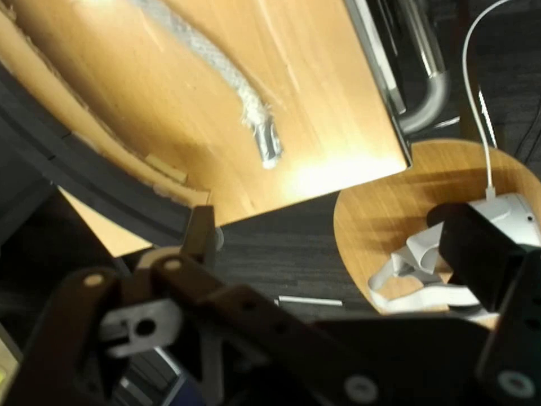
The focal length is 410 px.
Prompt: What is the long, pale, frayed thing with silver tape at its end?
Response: It is a piece of rope with its end wrapped in silver tape.

Prompt: So which is further, the round stool at (x=378, y=208) or the point at (x=376, y=166)?
Response: round stool at (x=378, y=208)

Prompt: Camera distance of the point at (x=397, y=139)? [cm]
Response: 43.7

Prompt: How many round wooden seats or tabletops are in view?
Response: One

Prompt: Tell me how far it is between the point at (x=221, y=354) and the round stool at (x=378, y=208). [cm]
Response: 53.7

Prompt: Find the distance between the point at (x=134, y=80) and the camera. [cm]
Response: 47.0

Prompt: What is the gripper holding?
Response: Nothing that can be seen

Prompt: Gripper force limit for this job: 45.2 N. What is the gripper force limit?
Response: The gripper force limit is 45.2 N.

